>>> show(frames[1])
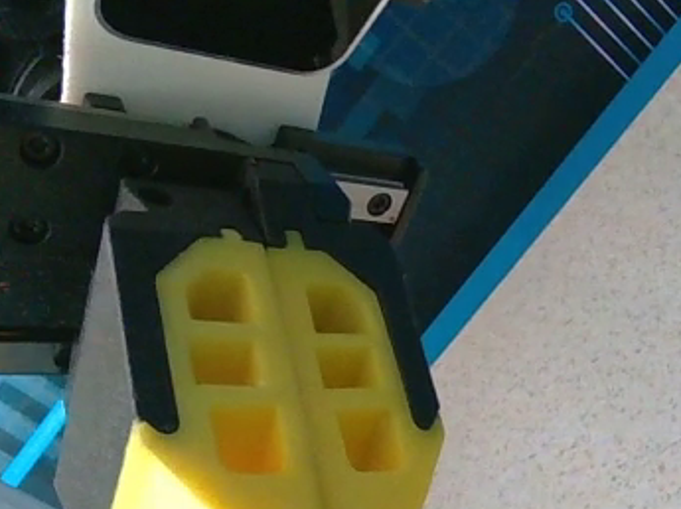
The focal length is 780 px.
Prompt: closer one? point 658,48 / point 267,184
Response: point 267,184

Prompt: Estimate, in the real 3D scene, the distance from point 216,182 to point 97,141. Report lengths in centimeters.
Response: 2.2

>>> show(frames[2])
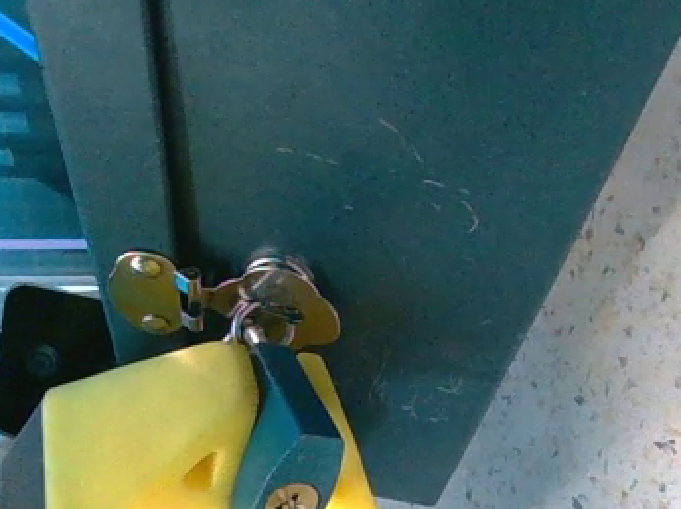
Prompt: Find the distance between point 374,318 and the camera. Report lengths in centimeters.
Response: 13.3

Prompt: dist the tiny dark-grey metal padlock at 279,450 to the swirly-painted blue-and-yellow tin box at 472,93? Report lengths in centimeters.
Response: 5.3

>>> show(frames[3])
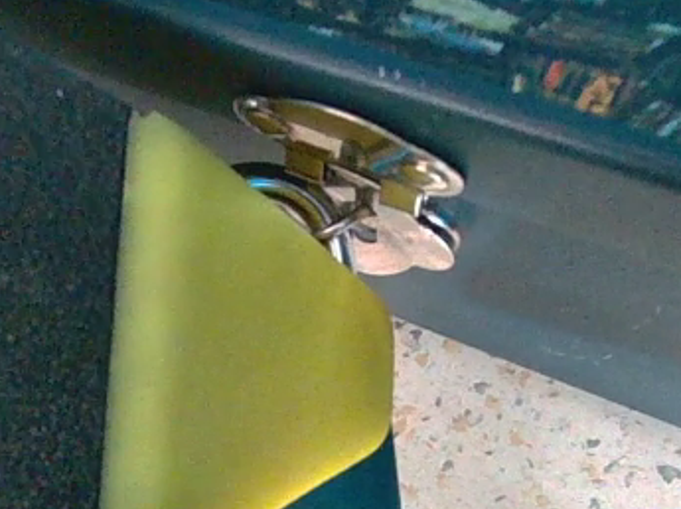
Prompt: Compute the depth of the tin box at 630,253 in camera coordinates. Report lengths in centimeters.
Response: 8.0

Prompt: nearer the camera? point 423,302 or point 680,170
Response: point 680,170

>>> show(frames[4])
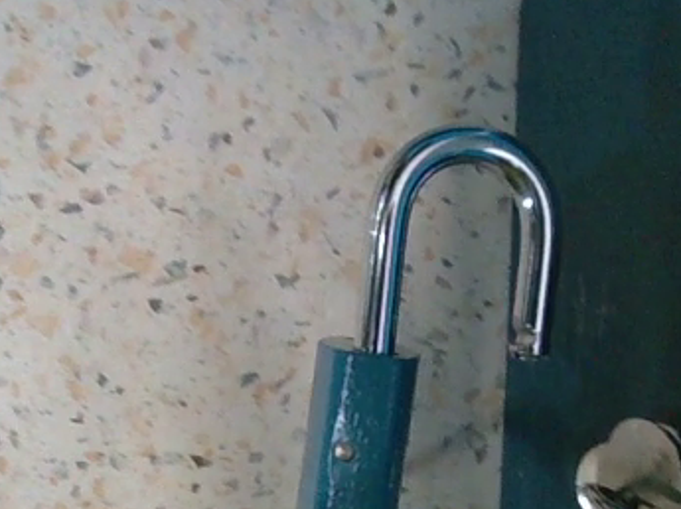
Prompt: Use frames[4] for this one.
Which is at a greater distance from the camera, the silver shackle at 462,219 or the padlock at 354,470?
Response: silver shackle

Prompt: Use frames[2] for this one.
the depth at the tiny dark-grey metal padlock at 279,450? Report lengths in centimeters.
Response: 10.2

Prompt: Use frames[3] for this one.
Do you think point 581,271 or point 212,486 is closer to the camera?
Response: point 212,486

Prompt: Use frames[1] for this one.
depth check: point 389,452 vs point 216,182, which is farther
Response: point 216,182

